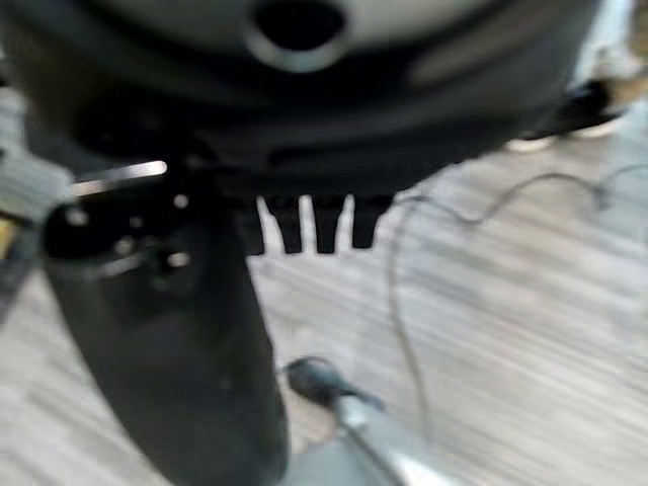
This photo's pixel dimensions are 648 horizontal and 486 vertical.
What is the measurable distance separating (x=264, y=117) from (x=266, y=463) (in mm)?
96

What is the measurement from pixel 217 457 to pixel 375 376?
20.62 inches

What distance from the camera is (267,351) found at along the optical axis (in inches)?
3.12

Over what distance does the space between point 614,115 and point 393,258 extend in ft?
1.719

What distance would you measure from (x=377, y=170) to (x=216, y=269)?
0.037 metres

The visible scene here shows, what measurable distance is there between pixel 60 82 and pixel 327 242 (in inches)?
4.30

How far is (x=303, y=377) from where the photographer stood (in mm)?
561

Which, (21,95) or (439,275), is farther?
(439,275)

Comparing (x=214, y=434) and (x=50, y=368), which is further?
(x=50, y=368)

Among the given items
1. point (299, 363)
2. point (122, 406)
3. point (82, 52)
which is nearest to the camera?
point (82, 52)

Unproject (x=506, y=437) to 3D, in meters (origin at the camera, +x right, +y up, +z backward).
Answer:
(0.307, -0.311, -0.509)

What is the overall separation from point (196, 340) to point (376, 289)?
561mm

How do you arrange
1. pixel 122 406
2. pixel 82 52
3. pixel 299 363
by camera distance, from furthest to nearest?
pixel 299 363 > pixel 122 406 > pixel 82 52

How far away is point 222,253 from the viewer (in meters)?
0.063

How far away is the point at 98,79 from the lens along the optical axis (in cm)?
4.2

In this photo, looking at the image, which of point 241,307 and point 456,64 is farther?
point 241,307

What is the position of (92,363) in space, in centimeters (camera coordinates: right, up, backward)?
(-4.3, -2.1, -5.8)

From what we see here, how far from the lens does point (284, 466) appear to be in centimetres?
10.3

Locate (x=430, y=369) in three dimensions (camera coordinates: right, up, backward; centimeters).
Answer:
(19.5, -21.1, -55.1)

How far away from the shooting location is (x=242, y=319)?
2.70 inches

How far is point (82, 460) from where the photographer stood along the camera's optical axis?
58.4cm

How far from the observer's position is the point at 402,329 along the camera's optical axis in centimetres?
57.6

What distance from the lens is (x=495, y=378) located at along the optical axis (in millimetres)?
534
